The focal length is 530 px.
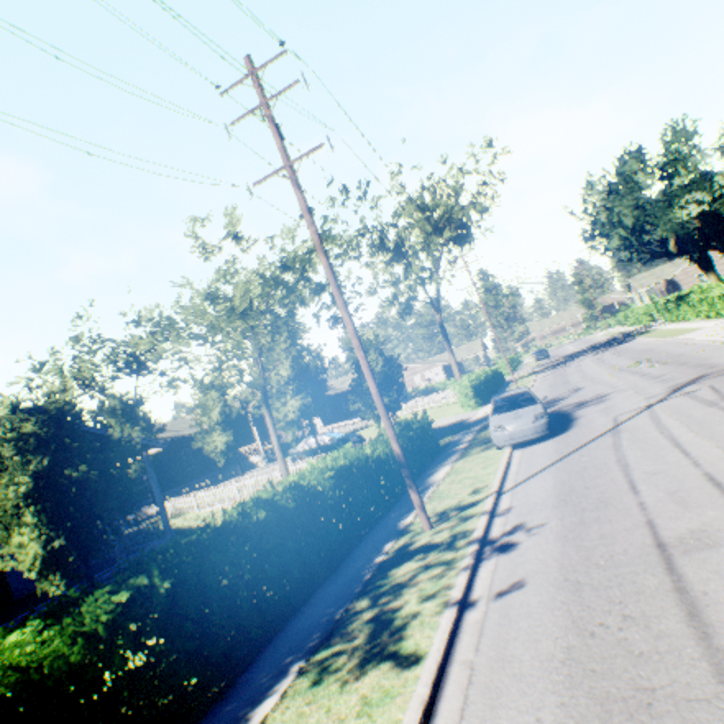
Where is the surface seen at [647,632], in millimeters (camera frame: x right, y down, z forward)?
(2824, 2671, 5436)

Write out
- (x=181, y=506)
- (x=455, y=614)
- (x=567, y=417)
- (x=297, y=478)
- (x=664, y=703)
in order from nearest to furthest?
(x=664, y=703) < (x=455, y=614) < (x=297, y=478) < (x=567, y=417) < (x=181, y=506)

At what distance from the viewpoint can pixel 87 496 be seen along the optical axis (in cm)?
1199

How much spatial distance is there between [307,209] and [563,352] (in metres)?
68.6

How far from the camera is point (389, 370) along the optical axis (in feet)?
90.0

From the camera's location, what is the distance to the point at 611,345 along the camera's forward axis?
163 feet

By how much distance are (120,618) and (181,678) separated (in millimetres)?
1299

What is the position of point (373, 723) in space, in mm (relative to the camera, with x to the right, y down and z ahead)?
(108, 3606, 5492)

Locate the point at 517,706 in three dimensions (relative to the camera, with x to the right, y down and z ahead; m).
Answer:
(1.44, 3.19, 5.10)

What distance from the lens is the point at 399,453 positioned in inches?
459

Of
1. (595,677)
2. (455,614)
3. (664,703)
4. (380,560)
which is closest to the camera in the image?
(664,703)

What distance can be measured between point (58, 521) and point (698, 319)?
44.9 m

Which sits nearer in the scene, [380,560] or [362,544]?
[380,560]

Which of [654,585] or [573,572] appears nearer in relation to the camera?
[654,585]

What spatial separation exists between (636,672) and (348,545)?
891 centimetres

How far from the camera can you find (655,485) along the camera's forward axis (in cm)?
935

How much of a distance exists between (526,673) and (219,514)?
2371 cm

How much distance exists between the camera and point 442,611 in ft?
24.3

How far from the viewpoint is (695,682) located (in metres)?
4.55

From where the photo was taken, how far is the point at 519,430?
55.2 ft

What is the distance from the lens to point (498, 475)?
1419cm

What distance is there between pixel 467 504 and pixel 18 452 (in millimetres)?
10036

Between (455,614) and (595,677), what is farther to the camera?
(455,614)
